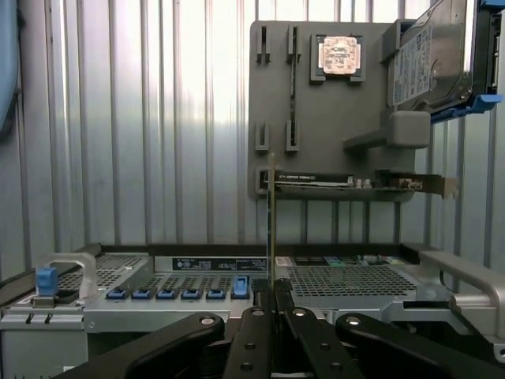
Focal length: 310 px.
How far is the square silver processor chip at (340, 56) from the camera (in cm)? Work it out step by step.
Actual size ~ 4.4 cm
Edge pixels: (340, 36), (340, 74)
Apparent size = 74 - 36 = 38 px
Depth = focal length * actual size / apparent size = 310 * 4.4 / 38 = 35.9 cm
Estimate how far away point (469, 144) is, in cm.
39.1
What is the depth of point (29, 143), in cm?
39.1
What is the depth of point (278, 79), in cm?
37.7
